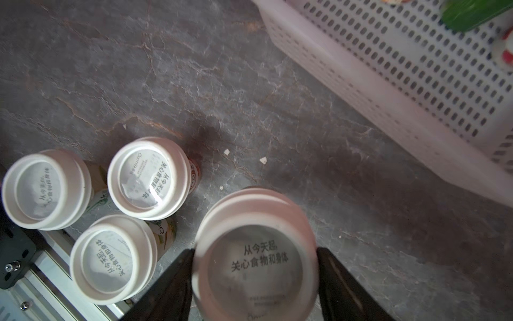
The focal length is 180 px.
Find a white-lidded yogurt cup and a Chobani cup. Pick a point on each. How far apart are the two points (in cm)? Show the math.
White-lidded yogurt cup: pixel (113, 258), depth ≈ 16.9 cm
Chobani cup: pixel (255, 265), depth ≈ 8.9 cm
Offset across the image ≈ 13.8 cm
Depth offset = 16.9 - 8.9 = 8.0 cm
Straight-line distance = sqrt(offset across the image^2 + depth offset^2) = sqrt(13.8^2 + 8.0^2) = 16.0 cm
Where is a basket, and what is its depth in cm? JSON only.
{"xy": [415, 74], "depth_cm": 21.8}
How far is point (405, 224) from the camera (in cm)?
21.5
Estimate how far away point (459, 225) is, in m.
0.211
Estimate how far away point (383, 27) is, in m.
0.225
